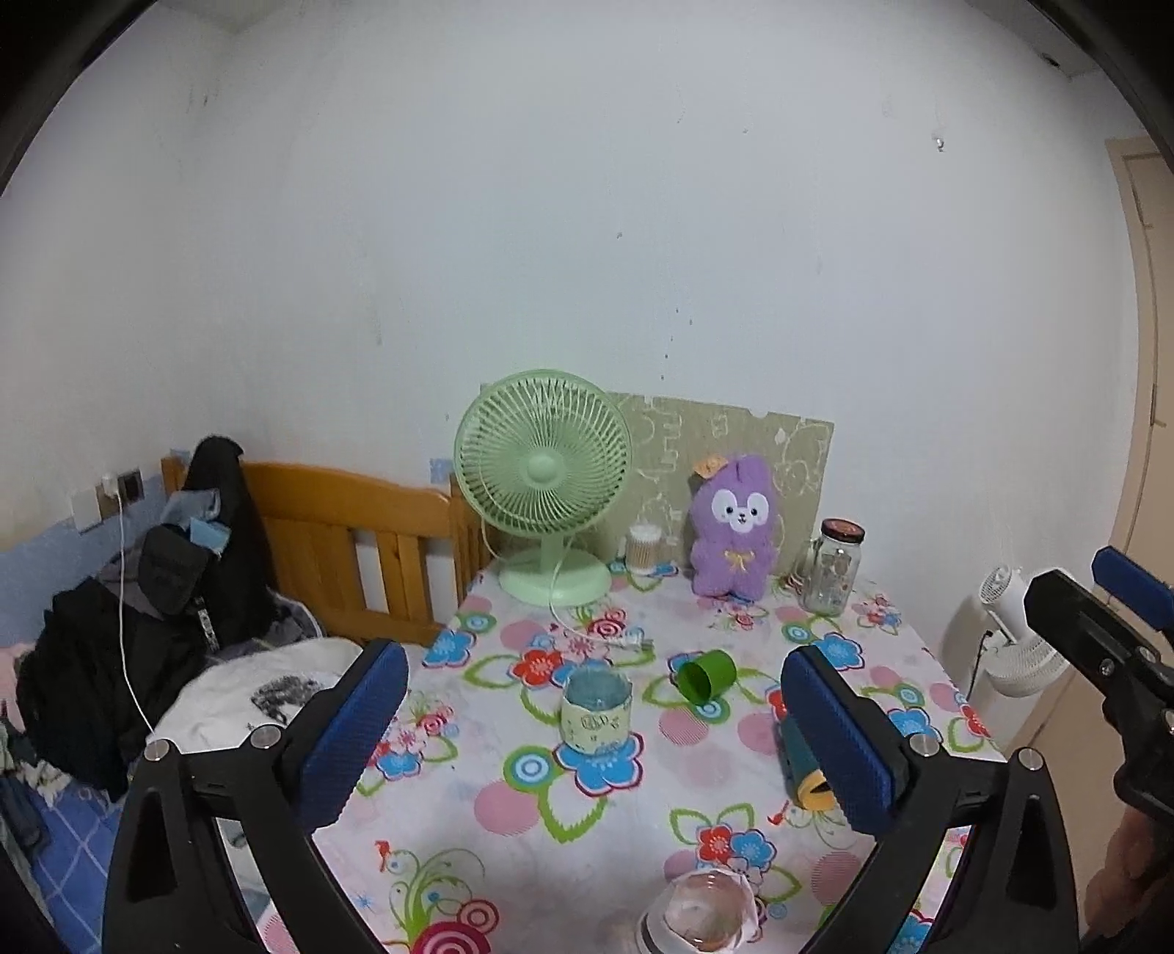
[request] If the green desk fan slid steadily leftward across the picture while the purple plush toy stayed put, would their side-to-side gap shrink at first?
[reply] no
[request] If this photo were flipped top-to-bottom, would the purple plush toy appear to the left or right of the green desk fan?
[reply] right
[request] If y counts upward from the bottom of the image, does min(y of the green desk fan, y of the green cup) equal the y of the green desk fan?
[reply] no
